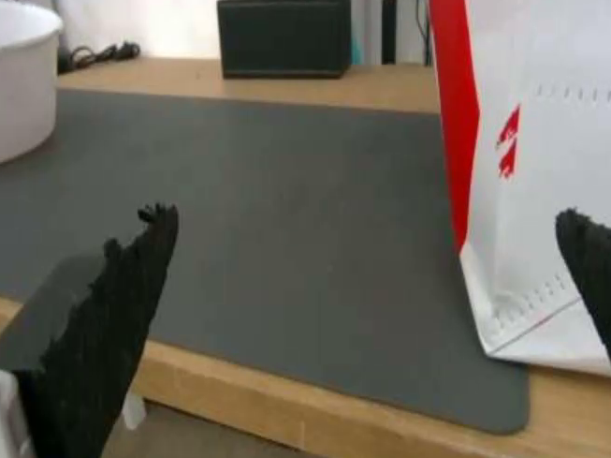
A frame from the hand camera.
1. When you look at this photo, can you tell me which of the two, the surface at (266, 3) or the surface at (492, 362), is positioned farther away from the camera that took it?
the surface at (266, 3)
2. Distance of the surface at (516, 51) from the lens, in cm? Round it.
19 centimetres
3. Depth to the surface at (82, 54), please. Measure in cm. Round it.
105 centimetres
